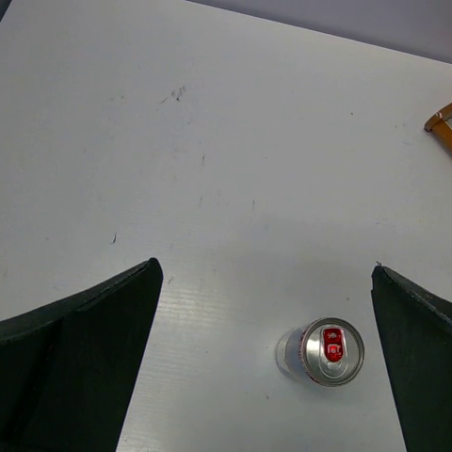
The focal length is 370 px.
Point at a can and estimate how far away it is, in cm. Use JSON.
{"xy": [322, 352], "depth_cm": 28.2}
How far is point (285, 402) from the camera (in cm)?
38.8
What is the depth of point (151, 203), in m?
0.44
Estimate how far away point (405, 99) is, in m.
0.56
